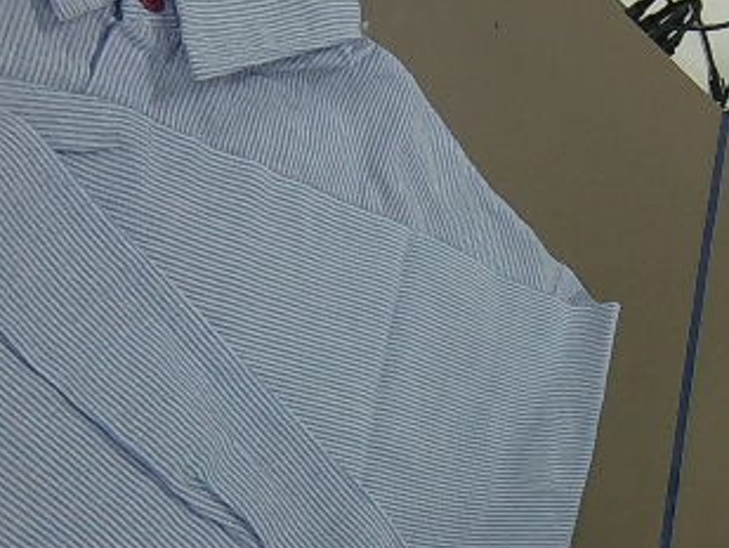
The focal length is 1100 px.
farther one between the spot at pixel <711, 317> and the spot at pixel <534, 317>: spot at pixel <711, 317>
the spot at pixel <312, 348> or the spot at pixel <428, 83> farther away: spot at pixel <428, 83>
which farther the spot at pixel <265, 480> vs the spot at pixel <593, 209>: spot at pixel <593, 209>
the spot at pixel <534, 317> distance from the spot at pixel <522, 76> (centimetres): 13.7
